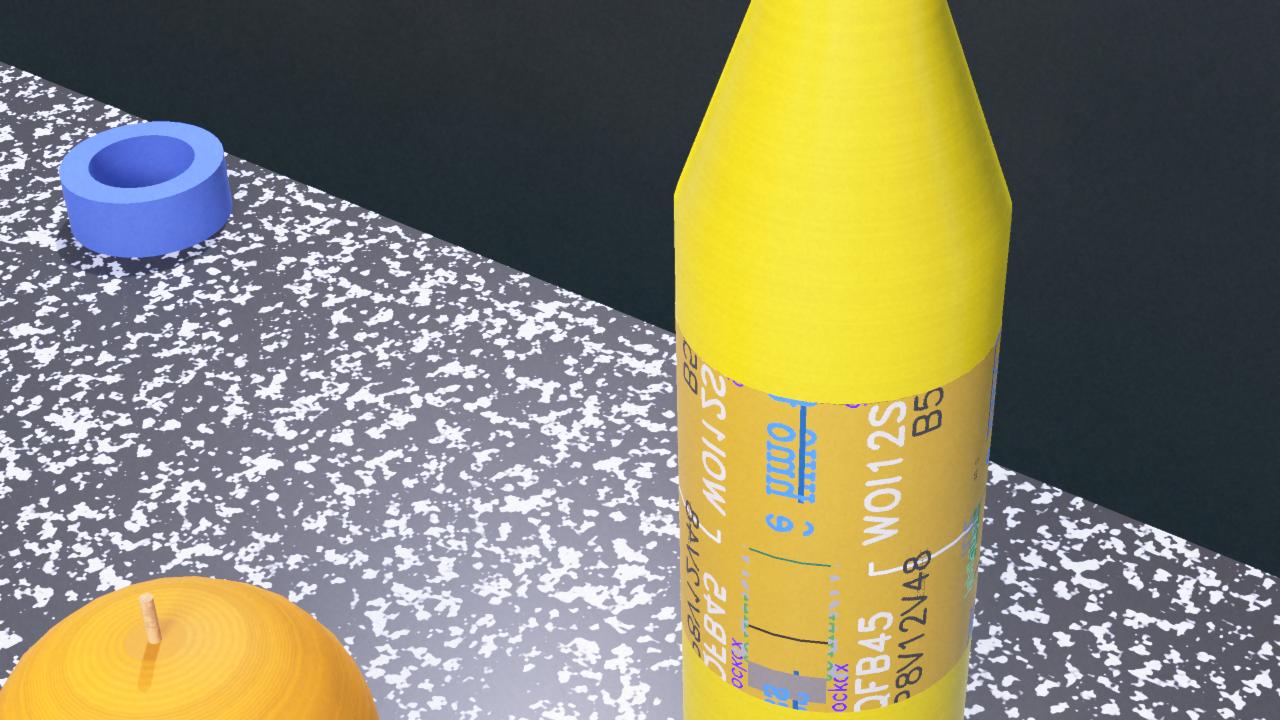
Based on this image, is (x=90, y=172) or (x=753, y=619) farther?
(x=90, y=172)

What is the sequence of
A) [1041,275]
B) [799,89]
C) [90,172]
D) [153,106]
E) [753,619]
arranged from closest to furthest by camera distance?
[799,89] < [753,619] < [90,172] < [1041,275] < [153,106]

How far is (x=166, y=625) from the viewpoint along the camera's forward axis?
374 millimetres

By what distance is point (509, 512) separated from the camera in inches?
20.00

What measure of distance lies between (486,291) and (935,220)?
269 millimetres

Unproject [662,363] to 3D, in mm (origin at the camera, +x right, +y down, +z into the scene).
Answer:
(6, 1, 558)

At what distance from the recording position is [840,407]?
351 mm

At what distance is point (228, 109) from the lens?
3.851 ft

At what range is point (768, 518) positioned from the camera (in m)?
0.37

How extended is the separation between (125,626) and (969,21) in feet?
1.78

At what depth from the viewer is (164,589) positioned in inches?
15.17

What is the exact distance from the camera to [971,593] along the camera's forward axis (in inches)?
15.70

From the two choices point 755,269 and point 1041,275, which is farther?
point 1041,275

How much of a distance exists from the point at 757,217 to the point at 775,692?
0.343ft

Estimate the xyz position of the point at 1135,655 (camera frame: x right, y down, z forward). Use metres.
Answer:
(0.113, 0.067, 0.461)

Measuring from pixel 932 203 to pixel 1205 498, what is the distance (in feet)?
1.91

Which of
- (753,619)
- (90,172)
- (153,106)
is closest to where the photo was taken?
(753,619)

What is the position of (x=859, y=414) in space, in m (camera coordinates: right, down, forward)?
(0.038, 0.009, 0.352)

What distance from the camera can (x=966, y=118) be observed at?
0.34m

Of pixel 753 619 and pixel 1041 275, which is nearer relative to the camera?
pixel 753 619

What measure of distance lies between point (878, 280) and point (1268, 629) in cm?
18.4

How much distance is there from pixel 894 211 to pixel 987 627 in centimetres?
16.6

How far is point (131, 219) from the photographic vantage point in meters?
0.60
